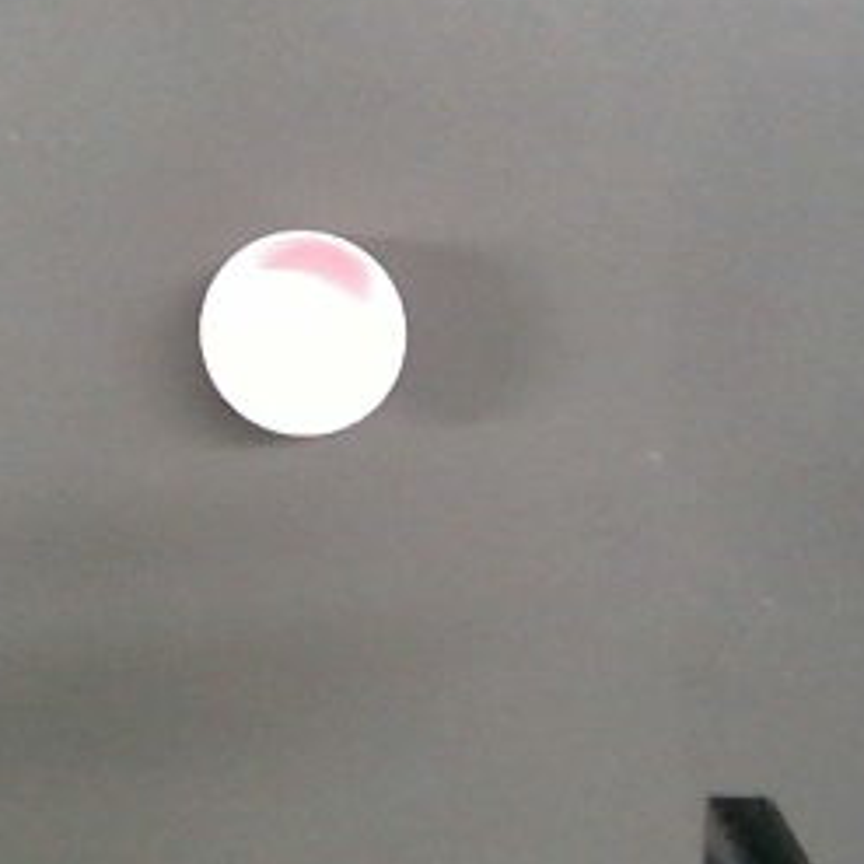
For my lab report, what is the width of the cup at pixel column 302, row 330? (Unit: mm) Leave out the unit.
87
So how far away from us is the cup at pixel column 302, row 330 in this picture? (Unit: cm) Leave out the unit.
57.9
